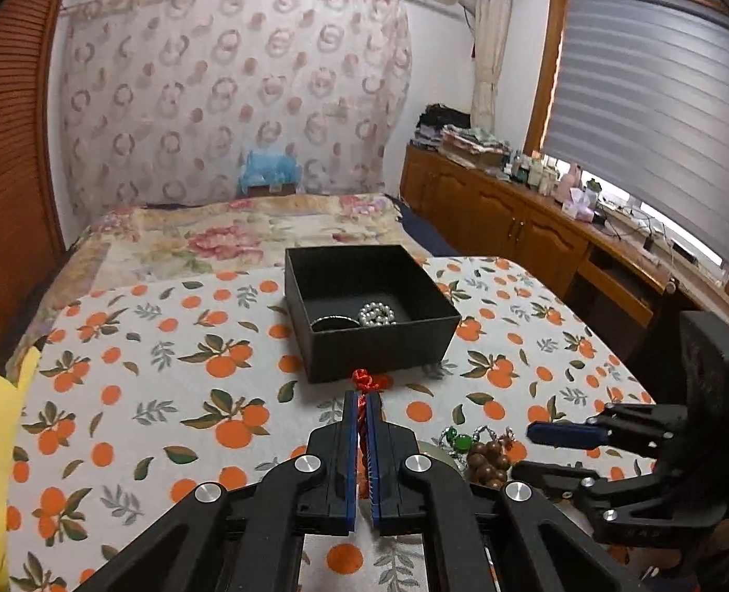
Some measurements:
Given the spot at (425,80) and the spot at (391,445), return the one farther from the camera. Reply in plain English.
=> I think the spot at (425,80).
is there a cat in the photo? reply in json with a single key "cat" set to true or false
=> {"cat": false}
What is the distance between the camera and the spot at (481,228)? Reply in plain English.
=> The camera is 65.7 inches from the spot at (481,228).
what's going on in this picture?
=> a black robot gripper is holding a red cord over a fruit-print cloth, with an open black box holding some jewelry, more beads nearby, and a bedroom-like space behind.
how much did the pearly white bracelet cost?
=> can't tell its price from a photo.
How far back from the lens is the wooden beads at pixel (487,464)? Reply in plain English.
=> Roughly 7.3 inches.
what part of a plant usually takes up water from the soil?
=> the roots
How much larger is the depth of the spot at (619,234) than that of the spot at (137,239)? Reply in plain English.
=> 9.8 inches more distance.
